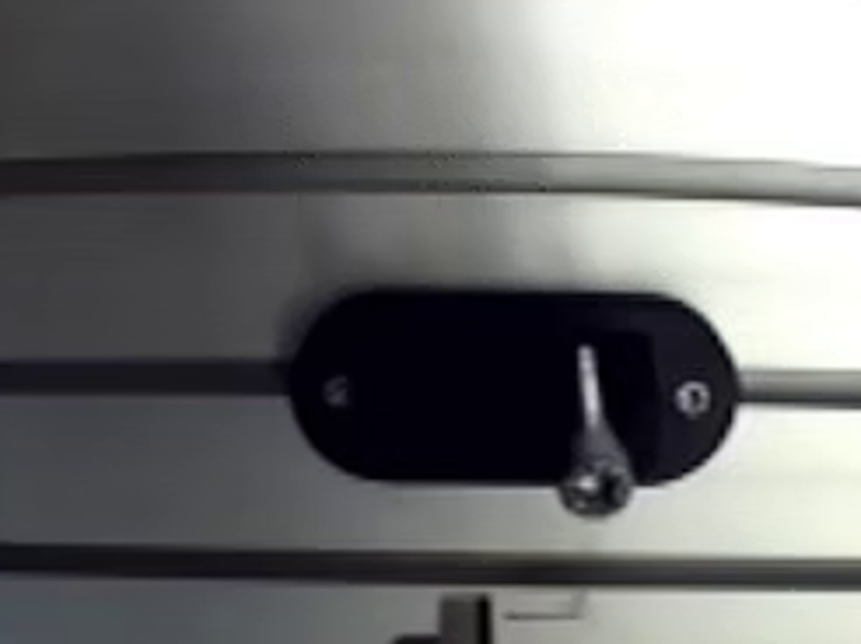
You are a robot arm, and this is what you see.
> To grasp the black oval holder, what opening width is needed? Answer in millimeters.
45
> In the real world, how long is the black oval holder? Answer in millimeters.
106
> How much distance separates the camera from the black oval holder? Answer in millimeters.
308
